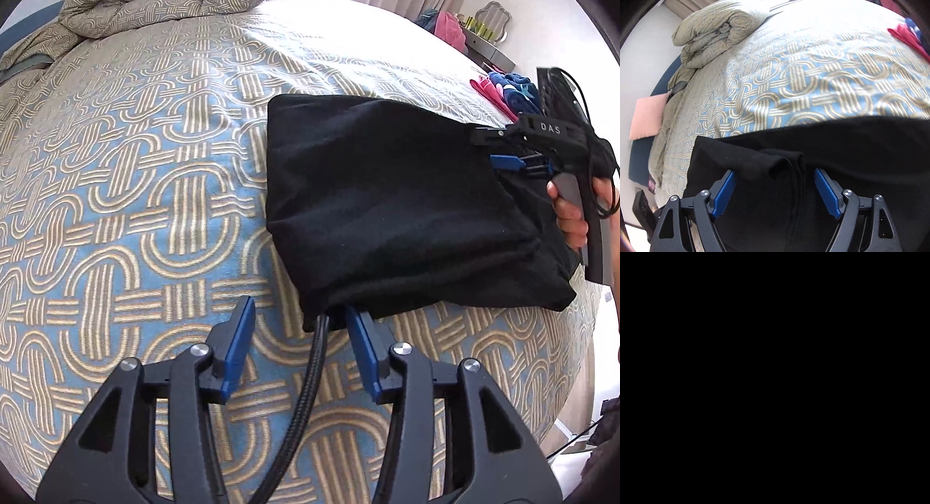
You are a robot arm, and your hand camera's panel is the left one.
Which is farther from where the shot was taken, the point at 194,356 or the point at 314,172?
the point at 314,172

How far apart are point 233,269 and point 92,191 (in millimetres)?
143

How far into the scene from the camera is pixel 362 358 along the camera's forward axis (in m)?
0.085

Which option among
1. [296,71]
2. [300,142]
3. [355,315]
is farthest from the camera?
[296,71]

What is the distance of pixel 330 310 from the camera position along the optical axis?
0.360 feet

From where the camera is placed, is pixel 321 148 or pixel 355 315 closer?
pixel 355 315

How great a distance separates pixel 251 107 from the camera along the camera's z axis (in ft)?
0.672

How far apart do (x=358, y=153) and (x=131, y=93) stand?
28.4 centimetres

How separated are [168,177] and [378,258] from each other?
0.501ft

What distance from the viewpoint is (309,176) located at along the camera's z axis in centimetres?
14.2

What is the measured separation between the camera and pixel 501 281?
137 millimetres

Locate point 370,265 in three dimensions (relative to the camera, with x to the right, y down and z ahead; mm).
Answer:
(28, 7, 113)

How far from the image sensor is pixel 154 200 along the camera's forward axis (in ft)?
0.467

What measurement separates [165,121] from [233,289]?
0.588ft

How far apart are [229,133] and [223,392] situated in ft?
0.629

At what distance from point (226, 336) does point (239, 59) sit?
1.138ft

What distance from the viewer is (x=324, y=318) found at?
0.106 m

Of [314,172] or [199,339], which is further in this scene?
[314,172]

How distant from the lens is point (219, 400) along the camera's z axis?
2.60 inches

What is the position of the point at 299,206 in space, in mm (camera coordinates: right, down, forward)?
(-6, -25, 135)

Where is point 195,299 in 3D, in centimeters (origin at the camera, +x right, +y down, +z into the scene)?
(-6.1, 2.6, 12.0)

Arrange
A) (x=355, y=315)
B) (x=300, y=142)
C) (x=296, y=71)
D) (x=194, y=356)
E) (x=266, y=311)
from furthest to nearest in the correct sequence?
(x=296, y=71) → (x=300, y=142) → (x=266, y=311) → (x=355, y=315) → (x=194, y=356)

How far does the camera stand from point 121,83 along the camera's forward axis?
20.0 cm
